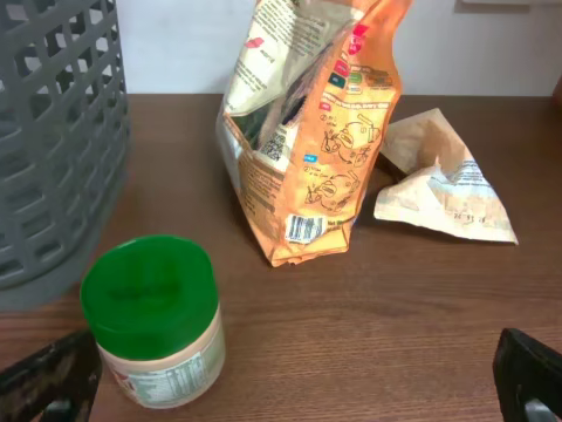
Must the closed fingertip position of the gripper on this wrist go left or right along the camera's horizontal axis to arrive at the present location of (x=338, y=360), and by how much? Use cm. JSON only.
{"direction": "right", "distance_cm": 3.5}

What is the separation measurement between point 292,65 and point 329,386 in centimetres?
25.3

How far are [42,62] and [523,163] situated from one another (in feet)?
1.653

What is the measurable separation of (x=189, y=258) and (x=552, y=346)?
262 mm

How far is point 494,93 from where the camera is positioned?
632 millimetres

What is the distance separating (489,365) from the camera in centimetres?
8.6

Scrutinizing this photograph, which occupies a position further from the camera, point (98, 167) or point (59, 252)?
point (98, 167)

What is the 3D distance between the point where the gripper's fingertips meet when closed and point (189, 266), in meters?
0.124

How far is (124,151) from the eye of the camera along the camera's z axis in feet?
1.233

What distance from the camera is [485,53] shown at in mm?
588

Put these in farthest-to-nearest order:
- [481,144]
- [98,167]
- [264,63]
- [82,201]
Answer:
[481,144]
[264,63]
[98,167]
[82,201]

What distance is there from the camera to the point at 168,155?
17.79 inches

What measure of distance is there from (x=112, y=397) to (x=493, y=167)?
45.5 cm

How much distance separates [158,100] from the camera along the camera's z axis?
56.9 centimetres

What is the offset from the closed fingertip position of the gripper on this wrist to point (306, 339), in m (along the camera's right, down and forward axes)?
(0.013, 0.055, 0.171)

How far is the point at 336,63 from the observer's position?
0.247m

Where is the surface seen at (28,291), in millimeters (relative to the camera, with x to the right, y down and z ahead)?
(-174, 55, 270)

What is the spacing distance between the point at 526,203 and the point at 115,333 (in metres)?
0.410

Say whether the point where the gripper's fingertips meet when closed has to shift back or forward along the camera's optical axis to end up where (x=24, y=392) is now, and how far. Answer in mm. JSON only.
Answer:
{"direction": "back", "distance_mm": 28}

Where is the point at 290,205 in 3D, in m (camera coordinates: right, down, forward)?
(0.008, -0.004, 0.291)

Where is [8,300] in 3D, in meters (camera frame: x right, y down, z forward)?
(-0.188, 0.062, 0.271)

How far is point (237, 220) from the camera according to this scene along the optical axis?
36.2 cm

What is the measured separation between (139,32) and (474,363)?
557 mm

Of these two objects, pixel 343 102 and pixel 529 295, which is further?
pixel 529 295

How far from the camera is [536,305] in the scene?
29.1cm

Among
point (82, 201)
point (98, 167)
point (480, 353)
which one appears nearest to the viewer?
point (480, 353)

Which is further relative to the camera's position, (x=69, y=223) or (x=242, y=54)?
(x=242, y=54)
